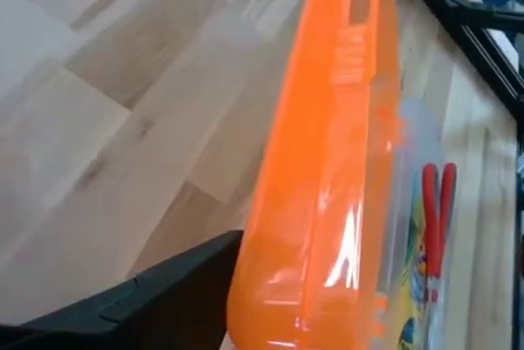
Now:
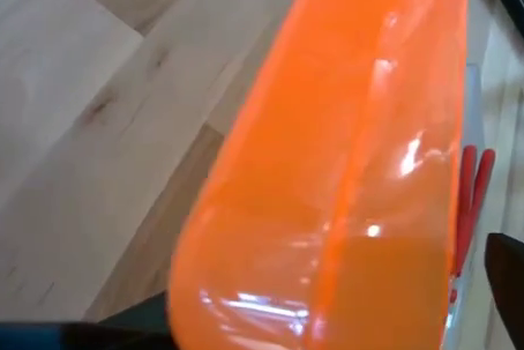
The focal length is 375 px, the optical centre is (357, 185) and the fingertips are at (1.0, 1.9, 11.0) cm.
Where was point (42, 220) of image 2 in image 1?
[40, 272]
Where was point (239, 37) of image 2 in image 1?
[215, 104]
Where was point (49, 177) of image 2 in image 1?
[48, 235]
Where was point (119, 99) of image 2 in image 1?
[109, 166]
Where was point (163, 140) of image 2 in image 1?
[148, 197]
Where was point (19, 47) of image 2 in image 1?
[25, 129]
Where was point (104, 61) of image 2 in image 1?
[97, 134]
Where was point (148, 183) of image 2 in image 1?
[135, 235]
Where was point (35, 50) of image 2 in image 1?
[38, 129]
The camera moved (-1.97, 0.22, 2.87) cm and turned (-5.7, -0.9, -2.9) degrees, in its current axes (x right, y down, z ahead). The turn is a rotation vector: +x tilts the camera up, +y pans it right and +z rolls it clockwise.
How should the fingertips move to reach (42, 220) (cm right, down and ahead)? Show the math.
Match in image 1: (40, 272)
Lens distortion: small
Corrected for the turn = (40, 272) rotated by (5.7, 0.9, 2.9) degrees = (52, 217)
Parallax in x = 52 - 42 = 10 px
Pixels from centre = 52 - 357 = -305 px
Depth = (focal length * move right - pixels from centre * move ahead) / parallax = (375 * (-1.97) - (-305) * 2.87) / 10 = (-738.75 - (-875.35)) / 10 = 136.6 / 10 = 13.7 cm
Right of the camera ≈ -11.7 cm
Down from the camera ≈ 1.3 cm
From the fingertips = (right, down, depth) - fingertips = (-11.7, 1.3, 13.7) - (1.0, 1.9, 11.0) = (-12.7, -0.6, 2.7) cm
Between the fingers? no
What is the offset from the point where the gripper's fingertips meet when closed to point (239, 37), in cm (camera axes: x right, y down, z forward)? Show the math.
Match in image 1: (215, 104)
Lens distortion: small
Corrected for the turn = (215, 104) rotated by (5.7, 0.9, 2.9) degrees = (223, 57)
Parallax in y = 57 - 37 = 20 px
Pixels from centre = 57 - 185 = -128 px
Depth = (focal length * move down - pixels from centre * move ahead) / parallax = (375 * 0.22 - (-128) * 2.87) / 20 = (82.5 - (-367.36)) / 20 = 449.86 / 20 = 22.5 cm
Right of the camera ≈ -7.2 cm
Down from the camera ≈ -9.0 cm
From the fingertips = (right, down, depth) - fingertips = (-7.2, -9.0, 22.5) - (1.0, 1.9, 11.0) = (-8.2, -10.9, 11.5) cm
Between the fingers? no
